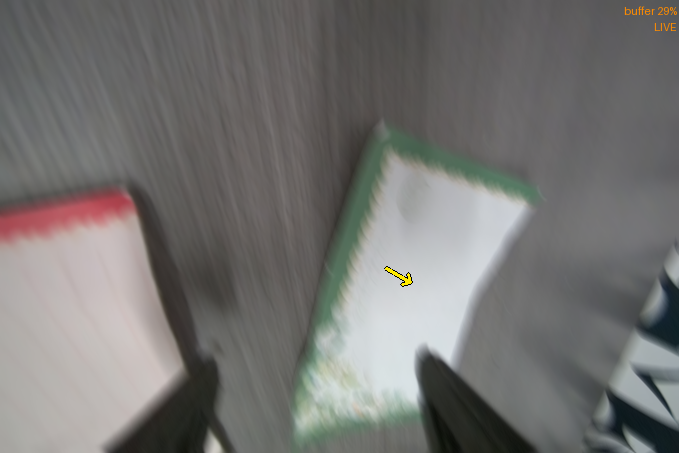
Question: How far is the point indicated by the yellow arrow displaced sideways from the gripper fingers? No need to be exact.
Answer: 5 cm right or so.

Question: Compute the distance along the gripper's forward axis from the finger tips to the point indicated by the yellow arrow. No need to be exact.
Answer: Still 5 cm.

